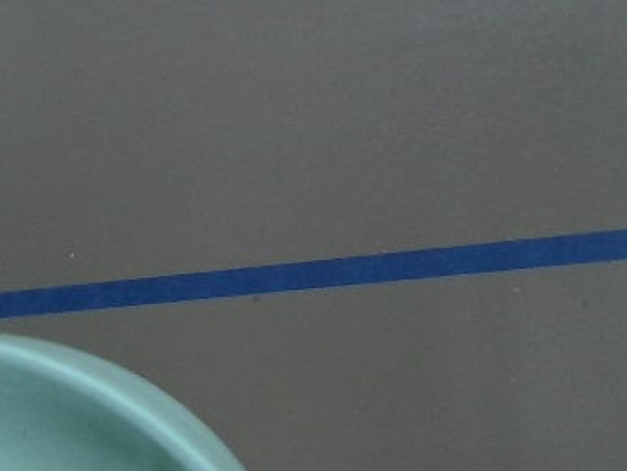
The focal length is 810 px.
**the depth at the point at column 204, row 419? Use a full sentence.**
The estimated depth of the point at column 204, row 419 from the camera is 29.9 cm.

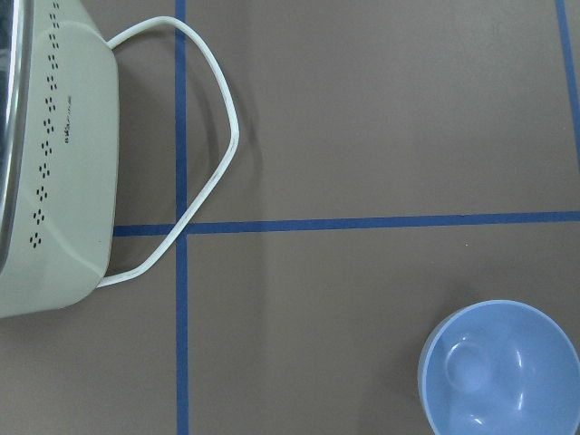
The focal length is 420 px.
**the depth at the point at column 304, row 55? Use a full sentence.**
The estimated depth of the point at column 304, row 55 from the camera is 41.9 cm.

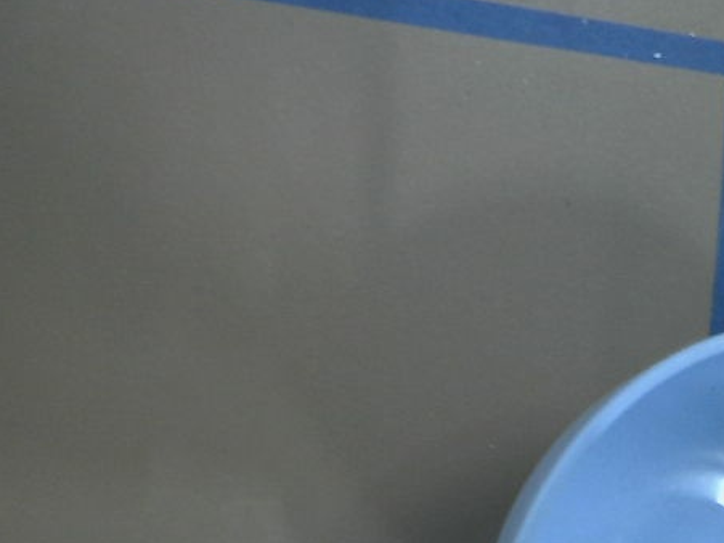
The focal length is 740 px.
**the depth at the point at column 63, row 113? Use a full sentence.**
The estimated depth of the point at column 63, row 113 from the camera is 18.6 cm.

